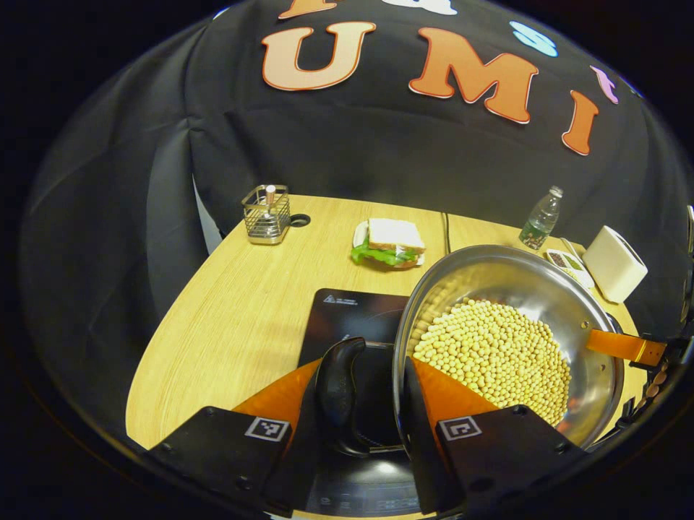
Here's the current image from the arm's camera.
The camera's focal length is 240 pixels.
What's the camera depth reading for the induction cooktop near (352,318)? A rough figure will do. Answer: 28cm.
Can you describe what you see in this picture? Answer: A gripper holds the handle of a metal pot filled with pale yellow beans above a light wooden table, with a sandwich, a wire basket and a bottle nearby and large letters on a dark cloth behind.
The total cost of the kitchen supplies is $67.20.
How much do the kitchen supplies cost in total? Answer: The kitchen supplies cost $67.20 in total.
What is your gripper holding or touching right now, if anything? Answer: My gripper is holding the black handle of a metal pot.
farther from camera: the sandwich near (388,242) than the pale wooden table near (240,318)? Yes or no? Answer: Yes.
